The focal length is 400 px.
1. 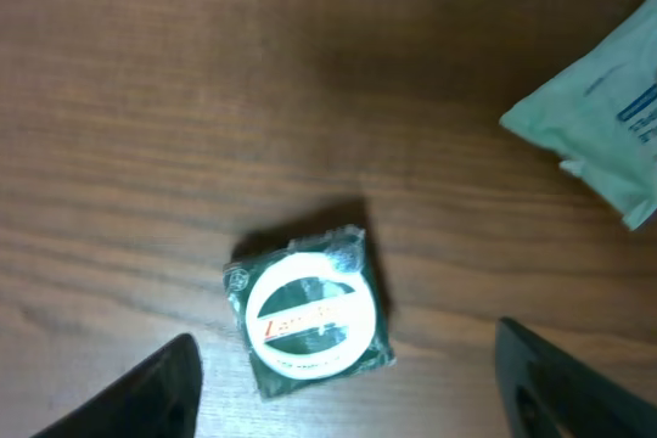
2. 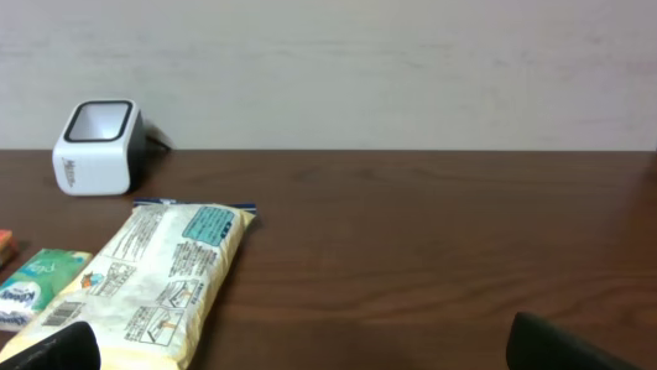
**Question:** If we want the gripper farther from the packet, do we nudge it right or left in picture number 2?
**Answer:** right

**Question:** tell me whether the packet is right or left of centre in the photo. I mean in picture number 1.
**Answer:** right

